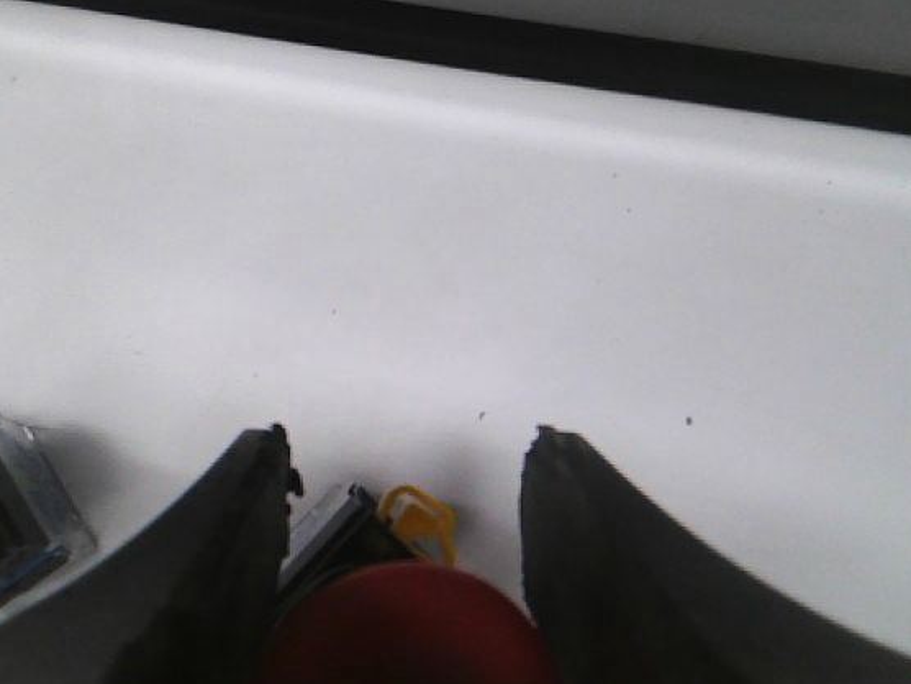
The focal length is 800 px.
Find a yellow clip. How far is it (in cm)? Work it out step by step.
Pixel: (421, 519)
Edge pixels: (380, 500), (455, 542)
Span in the image = √((455 - 380)² + (542 - 500)²) = 86 px
Real span ≈ 1.8 cm
Distance = focal length · real span / span in the image = 800 · 1.8 / 86 = 16.7 cm
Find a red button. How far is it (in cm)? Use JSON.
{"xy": [398, 642], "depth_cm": 10.2}
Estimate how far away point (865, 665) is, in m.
0.066
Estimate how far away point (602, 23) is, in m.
0.195
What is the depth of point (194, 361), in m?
0.180
